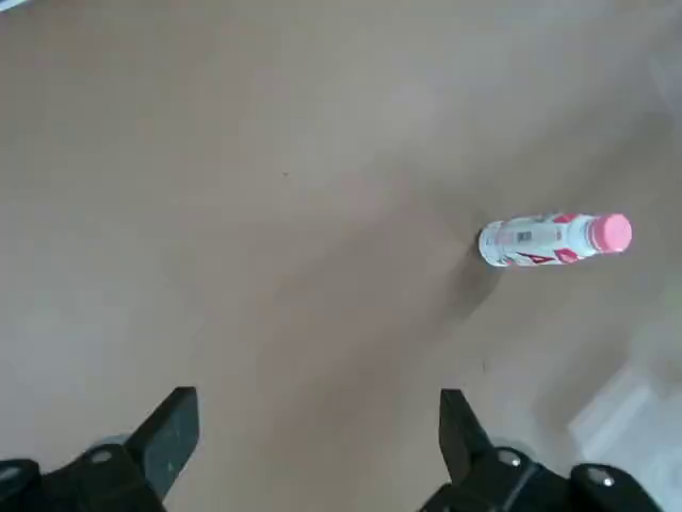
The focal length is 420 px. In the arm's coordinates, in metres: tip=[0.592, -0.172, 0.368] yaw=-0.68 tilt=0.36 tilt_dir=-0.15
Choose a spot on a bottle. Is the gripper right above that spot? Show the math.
Bottle: pixel (544, 240)
Where the gripper would land: (248, 317)
Offset right in the picture ≈ 0.334 m
Offset up in the picture ≈ 0.094 m
Picture right, in the arm's axes = (cos(yaw), sin(yaw)) = (cos(-0.68), sin(-0.68)) = (0.778, -0.629)
Picture up, in the arm's axes = (-sin(yaw), cos(yaw)) = (0.629, 0.778)
Move = offset right * picture right + offset up * picture up = 0.334 * (0.778, -0.629) + 0.094 * (0.629, 0.778) = (0.319, -0.137) m
Target = tip + move = (0.592, -0.172) + (0.319, -0.137) = (0.911, -0.309) m
Length of the move = sqrt(0.319^2 + (-0.137)^2) = 0.347 m
Lined up (within 0.02 m)? 0.347 >= 0.02, so no
